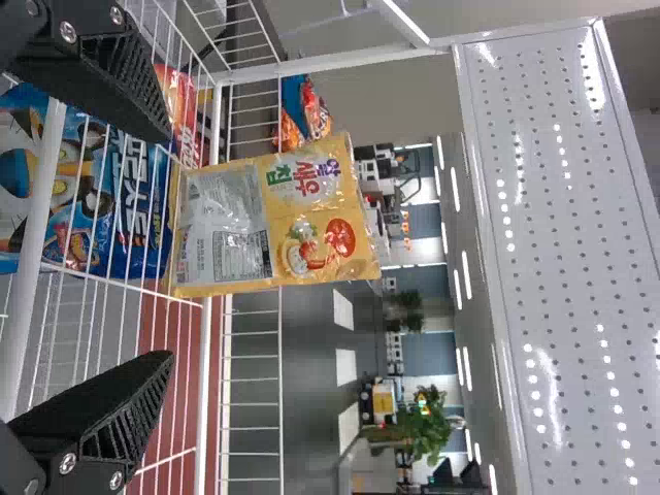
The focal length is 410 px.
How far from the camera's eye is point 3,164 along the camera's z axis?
44.3 centimetres

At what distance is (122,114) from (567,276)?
1.457ft

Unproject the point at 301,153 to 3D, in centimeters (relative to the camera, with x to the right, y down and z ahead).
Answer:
(-4.0, -11.1, 48.9)

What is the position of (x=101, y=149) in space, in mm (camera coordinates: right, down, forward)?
(-267, -111, 463)

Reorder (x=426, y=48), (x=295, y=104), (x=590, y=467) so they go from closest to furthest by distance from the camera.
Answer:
(x=590, y=467) < (x=426, y=48) < (x=295, y=104)

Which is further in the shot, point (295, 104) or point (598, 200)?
point (295, 104)

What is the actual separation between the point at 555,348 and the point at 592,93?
1.017 ft

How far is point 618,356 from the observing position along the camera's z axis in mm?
401

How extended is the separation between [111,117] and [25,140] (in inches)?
16.39

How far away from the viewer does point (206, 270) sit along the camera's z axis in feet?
1.45

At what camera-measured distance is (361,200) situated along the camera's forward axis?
49.2 centimetres

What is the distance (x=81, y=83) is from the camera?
119mm

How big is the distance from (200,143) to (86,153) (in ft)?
0.47

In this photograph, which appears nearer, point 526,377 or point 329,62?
point 526,377

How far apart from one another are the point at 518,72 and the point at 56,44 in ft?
1.77

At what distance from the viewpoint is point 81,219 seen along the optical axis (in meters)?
0.45

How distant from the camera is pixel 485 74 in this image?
0.52 meters

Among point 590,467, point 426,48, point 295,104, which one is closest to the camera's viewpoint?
point 590,467

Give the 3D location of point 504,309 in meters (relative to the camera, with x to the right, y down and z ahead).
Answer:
(0.182, 0.070, 0.434)

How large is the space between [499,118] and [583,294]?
0.751 ft

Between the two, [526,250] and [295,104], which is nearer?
[526,250]

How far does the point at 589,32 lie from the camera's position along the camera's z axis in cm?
51.4

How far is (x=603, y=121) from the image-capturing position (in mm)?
474
